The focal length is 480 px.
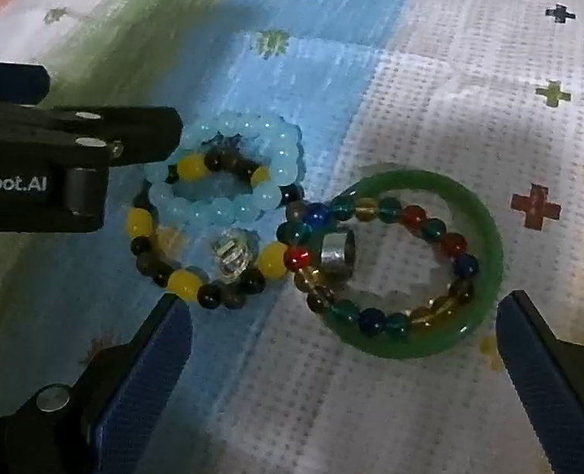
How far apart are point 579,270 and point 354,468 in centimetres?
10.7

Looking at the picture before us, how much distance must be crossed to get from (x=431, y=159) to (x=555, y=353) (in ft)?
0.380

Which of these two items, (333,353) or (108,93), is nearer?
(333,353)

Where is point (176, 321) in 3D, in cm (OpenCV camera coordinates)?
(-2.8, 2.0, 11.2)

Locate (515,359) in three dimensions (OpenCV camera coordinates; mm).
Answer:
(52, 30, 103)

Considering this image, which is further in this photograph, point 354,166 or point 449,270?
point 354,166

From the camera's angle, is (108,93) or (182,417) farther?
(108,93)

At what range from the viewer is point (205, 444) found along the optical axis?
16.1 cm

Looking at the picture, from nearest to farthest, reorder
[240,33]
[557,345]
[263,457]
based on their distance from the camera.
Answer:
[557,345]
[263,457]
[240,33]

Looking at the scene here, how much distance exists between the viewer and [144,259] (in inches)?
7.73

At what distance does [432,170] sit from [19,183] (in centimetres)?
15.0

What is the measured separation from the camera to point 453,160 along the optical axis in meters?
0.184

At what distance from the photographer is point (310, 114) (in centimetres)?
21.1

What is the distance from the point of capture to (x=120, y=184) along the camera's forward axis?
0.718ft

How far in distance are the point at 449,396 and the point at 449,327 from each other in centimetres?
2.4

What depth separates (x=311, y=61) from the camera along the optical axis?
22.6cm

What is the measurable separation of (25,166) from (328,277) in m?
0.115

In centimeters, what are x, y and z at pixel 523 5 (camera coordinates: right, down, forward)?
(12.3, -12.3, 21.3)

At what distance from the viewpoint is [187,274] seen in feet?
0.614

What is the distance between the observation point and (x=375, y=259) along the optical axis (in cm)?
17.6

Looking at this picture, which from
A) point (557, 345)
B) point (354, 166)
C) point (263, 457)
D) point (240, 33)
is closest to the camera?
point (557, 345)

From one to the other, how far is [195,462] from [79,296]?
0.289ft

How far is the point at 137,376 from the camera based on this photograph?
3.56 inches
